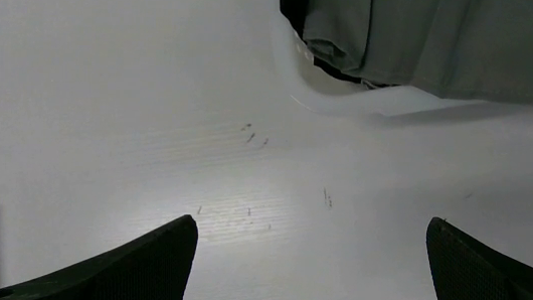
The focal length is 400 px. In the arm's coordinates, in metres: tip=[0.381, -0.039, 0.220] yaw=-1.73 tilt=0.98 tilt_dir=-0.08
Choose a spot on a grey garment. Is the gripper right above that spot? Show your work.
Grey garment: at (468, 17)
Going straight down, the gripper lands at: (348, 221)
Error right in the image ≈ 0.083 m
Error up in the image ≈ 0.127 m
Image right, in the arm's axes = (cos(yaw), sin(yaw)) = (cos(-1.73), sin(-1.73)) = (-0.159, -0.987)
Image up, in the arm's axes = (-sin(yaw), cos(yaw)) = (0.987, -0.159)
Move = error right * image right + error up * image up = 0.083 * (-0.159, -0.987) + 0.127 * (0.987, -0.159) = (0.112, -0.102) m
New position = tip + move = (0.381, -0.039) + (0.112, -0.102) = (0.493, -0.141) m
Distance to move = sqrt(0.112^2 + (-0.102)^2) = 0.151 m
Lined up (within 0.02 m)? 0.151 >= 0.02, so no
